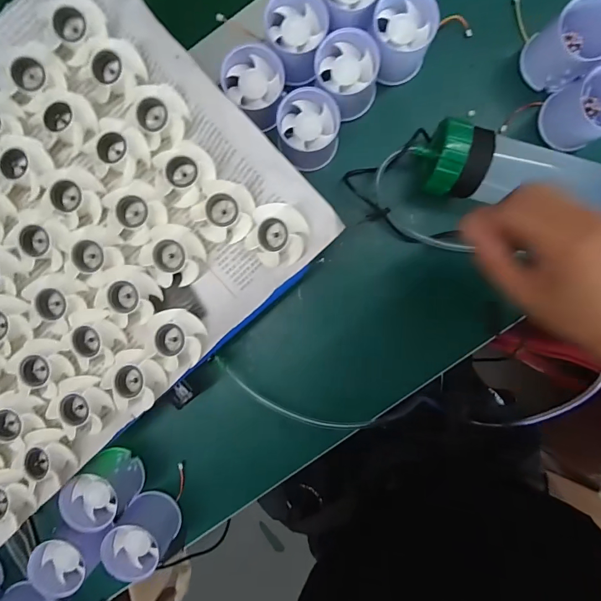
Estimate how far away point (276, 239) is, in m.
0.27
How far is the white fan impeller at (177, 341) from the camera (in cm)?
27.9
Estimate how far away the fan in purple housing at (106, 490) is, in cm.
36.2
